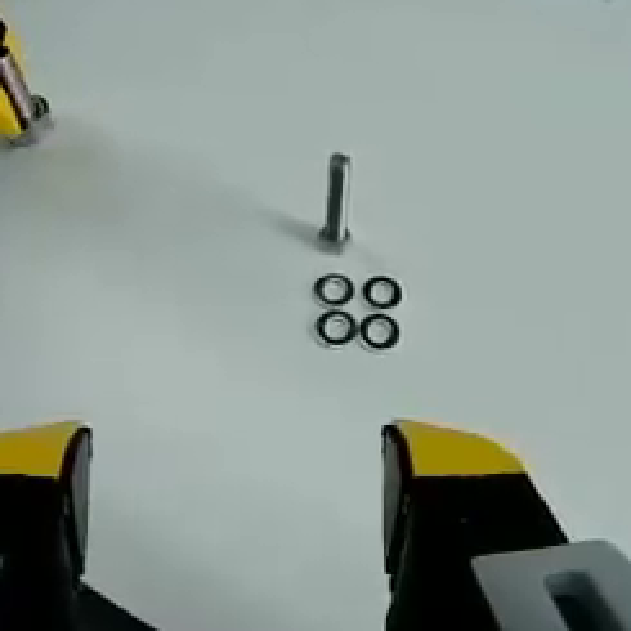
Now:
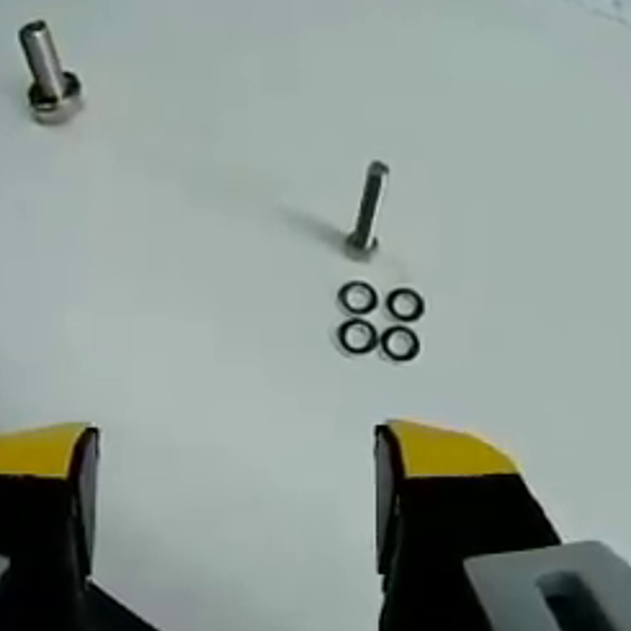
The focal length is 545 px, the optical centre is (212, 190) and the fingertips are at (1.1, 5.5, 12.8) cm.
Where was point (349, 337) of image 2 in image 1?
[327, 329]
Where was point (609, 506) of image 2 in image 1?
[604, 478]
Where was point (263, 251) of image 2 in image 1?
[238, 252]
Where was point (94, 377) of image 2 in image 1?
[80, 386]
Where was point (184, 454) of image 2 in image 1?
[173, 454]
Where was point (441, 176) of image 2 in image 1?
[411, 165]
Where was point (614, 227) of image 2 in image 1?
[591, 198]
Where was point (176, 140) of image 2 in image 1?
[146, 152]
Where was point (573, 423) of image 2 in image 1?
[562, 398]
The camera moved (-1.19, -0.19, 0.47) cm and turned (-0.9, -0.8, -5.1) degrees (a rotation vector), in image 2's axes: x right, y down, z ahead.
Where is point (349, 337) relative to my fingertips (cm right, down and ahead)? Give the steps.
In image 1: (327, 329)
Lens distortion: too large to triangulate
Depth ≈ 24.1 cm
Right of the camera ≈ 6.4 cm
Down from the camera ≈ 6.8 cm
From the fingertips = (right, down, depth) - fingertips = (6.4, 6.8, 24.1) - (1.1, 5.5, 12.8) = (5.3, 1.3, 11.3) cm
Between the fingers? no
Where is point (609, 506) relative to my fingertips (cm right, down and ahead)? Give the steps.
In image 1: (604, 478)
Lens distortion: too large to triangulate
Depth ≈ 16.7 cm
Right of the camera ≈ 18.2 cm
Down from the camera ≈ 14.5 cm
From the fingertips = (right, down, depth) - fingertips = (18.2, 14.5, 16.7) - (1.1, 5.5, 12.8) = (17.1, 9.0, 3.9) cm
Between the fingers? no
